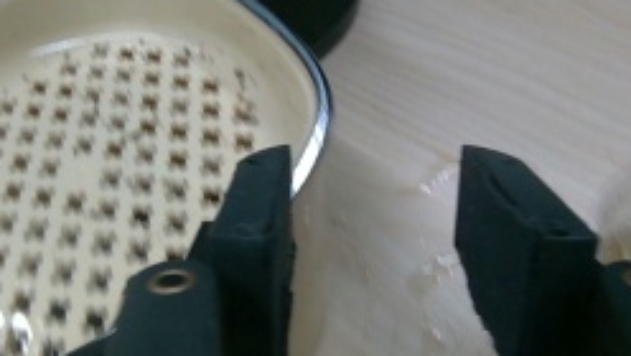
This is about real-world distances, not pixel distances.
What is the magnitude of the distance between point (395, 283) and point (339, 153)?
3.09 inches

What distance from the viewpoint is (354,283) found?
0.25 meters

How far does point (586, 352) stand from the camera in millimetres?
74

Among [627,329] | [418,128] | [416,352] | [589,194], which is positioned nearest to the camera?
[627,329]

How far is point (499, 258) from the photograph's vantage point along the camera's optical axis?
0.08 m

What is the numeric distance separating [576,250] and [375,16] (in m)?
0.30

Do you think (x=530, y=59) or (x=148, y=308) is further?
(x=530, y=59)

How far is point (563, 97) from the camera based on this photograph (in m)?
0.30

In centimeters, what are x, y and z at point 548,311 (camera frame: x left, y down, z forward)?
(-3.1, 1.8, 7.4)

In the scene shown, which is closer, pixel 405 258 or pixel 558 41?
pixel 405 258

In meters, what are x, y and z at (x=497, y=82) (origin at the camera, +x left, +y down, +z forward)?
(-0.104, -0.054, 0.311)

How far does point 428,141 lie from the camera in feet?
0.96

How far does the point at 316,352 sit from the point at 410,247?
64mm

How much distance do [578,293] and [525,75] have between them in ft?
0.87

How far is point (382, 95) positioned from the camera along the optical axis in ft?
1.03

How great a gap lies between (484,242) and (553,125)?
227 mm

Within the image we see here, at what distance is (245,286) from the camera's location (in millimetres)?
75

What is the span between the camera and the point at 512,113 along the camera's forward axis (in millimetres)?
298

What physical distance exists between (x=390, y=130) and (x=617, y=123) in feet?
0.39

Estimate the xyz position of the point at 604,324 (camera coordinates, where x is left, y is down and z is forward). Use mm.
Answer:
(-35, 18, 67)

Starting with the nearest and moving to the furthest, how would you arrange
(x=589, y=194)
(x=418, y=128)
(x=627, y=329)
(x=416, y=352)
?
(x=627, y=329), (x=416, y=352), (x=589, y=194), (x=418, y=128)

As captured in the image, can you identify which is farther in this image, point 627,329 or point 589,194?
point 589,194

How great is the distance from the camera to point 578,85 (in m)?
0.30
